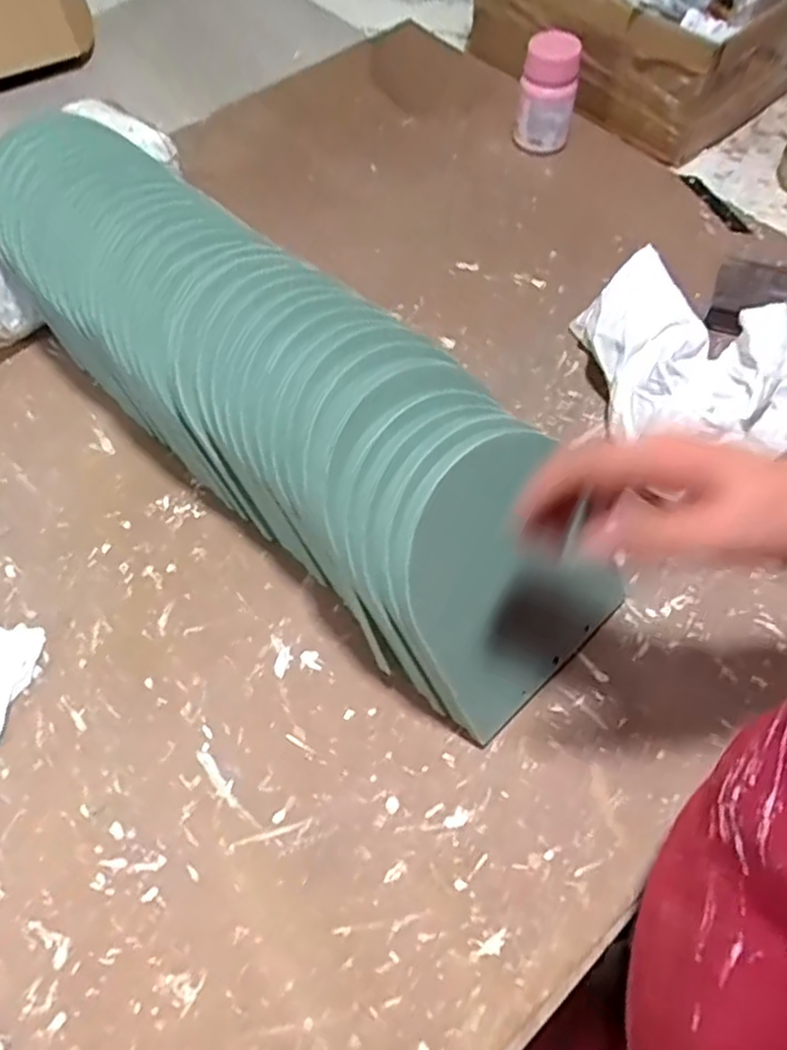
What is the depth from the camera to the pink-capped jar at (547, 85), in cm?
70.6
